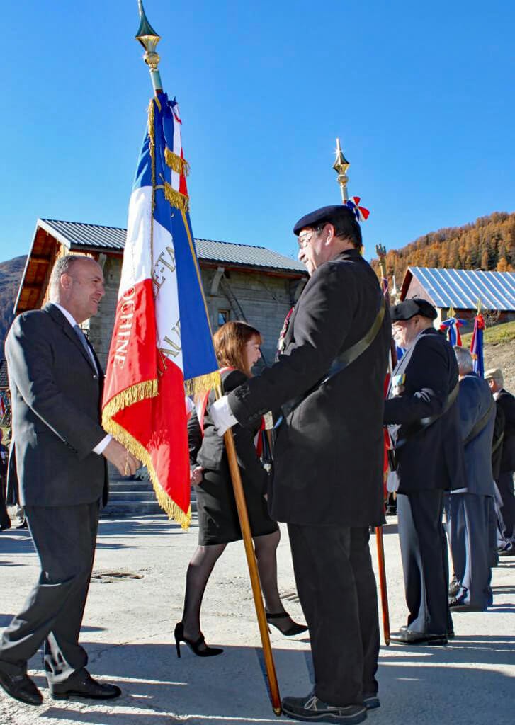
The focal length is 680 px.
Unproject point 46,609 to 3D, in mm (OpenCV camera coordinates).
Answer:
(-877, 1026, 2820)

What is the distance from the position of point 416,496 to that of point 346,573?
1377 mm

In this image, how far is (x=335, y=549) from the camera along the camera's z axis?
2.71 metres

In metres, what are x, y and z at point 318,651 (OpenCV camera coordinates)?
(0.24, 1.12, 2.64)

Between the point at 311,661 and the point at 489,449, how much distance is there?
8.16 ft

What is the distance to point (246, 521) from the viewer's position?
120 inches

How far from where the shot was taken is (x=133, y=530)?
36.6ft

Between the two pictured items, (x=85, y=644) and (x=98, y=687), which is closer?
(x=98, y=687)

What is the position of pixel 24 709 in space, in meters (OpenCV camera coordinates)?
(-0.96, 1.43, 2.80)

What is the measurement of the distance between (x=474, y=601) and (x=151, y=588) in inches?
99.8

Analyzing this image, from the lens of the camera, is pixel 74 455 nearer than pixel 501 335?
Yes

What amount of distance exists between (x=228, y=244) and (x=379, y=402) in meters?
28.5

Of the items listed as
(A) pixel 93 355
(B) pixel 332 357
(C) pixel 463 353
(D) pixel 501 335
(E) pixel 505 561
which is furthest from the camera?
(D) pixel 501 335

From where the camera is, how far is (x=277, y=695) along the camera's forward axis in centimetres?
274

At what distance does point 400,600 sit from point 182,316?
2808 mm

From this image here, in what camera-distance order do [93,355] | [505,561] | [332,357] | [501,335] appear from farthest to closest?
1. [501,335]
2. [505,561]
3. [93,355]
4. [332,357]

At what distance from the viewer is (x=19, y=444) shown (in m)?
3.09

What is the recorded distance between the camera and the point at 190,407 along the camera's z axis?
3.79 meters

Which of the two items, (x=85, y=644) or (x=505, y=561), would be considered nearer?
(x=85, y=644)

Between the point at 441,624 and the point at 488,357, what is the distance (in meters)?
24.4

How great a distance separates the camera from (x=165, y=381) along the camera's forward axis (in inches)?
129

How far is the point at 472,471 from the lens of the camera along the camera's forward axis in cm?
493

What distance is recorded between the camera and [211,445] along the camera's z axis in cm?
389
